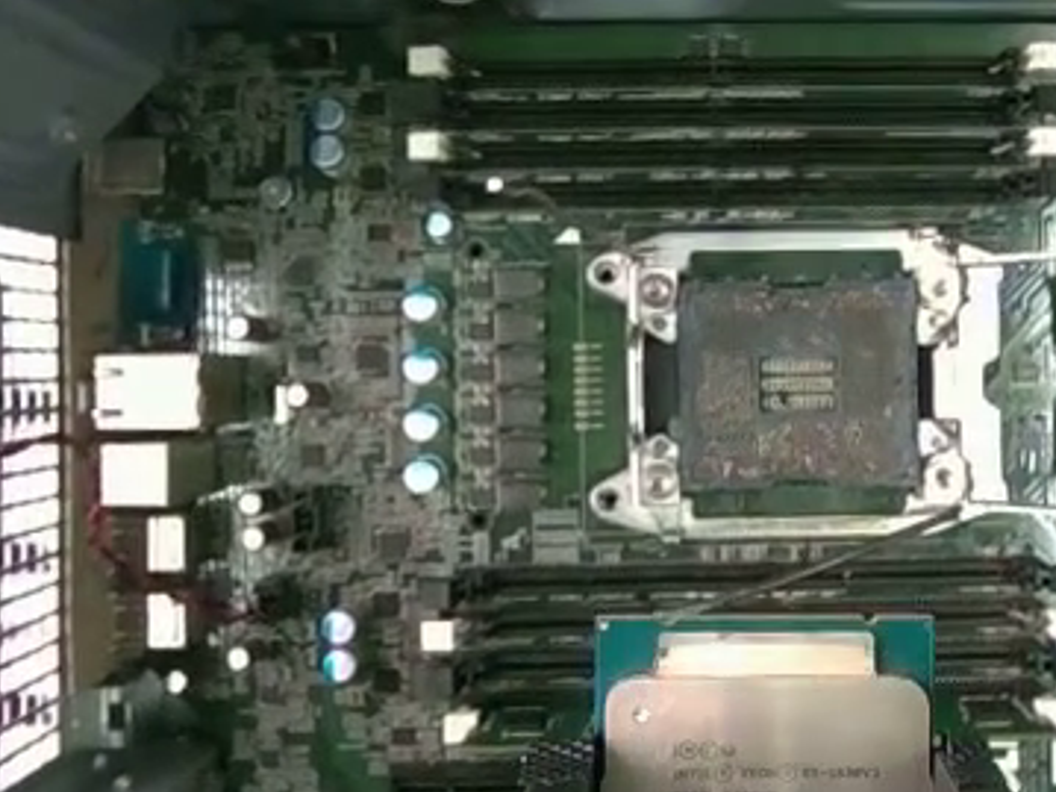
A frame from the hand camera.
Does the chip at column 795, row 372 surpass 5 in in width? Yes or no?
No.
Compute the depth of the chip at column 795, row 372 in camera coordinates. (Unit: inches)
11.4 in.
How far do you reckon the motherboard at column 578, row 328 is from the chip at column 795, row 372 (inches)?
2.2 in.
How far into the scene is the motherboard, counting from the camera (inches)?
11.4 in.
